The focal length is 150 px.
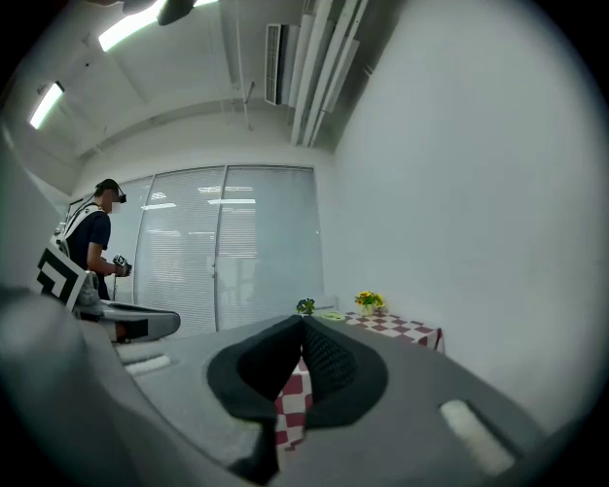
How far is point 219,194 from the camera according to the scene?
1.450 metres

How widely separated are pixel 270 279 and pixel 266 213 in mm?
683

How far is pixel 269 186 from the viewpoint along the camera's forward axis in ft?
5.191

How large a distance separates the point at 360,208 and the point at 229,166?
1.553m

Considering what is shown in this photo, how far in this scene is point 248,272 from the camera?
52.95 inches

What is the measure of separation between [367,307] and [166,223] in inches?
81.86

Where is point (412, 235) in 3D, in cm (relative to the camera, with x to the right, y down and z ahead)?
(58.7, -4.3, 69.4)

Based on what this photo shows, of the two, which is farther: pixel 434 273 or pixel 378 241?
pixel 378 241

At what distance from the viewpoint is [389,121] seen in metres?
0.769

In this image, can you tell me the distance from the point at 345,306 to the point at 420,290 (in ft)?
2.635

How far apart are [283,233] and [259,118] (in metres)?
1.858

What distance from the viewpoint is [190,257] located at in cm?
125.7

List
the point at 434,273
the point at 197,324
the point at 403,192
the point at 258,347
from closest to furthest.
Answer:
1. the point at 258,347
2. the point at 434,273
3. the point at 403,192
4. the point at 197,324

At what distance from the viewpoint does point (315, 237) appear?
1.543 metres

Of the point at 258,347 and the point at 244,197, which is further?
the point at 244,197

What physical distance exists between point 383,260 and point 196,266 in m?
1.643

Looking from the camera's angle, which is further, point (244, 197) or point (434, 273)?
point (244, 197)

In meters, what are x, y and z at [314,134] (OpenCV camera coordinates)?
(0.131, -1.368, 1.602)

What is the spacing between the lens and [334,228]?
1.567 m

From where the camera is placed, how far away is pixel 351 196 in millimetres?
1356

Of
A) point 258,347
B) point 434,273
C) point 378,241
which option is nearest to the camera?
point 258,347

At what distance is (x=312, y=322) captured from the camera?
0.095 m

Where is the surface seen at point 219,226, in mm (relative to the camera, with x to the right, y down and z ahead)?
(-877, -182, 1386)
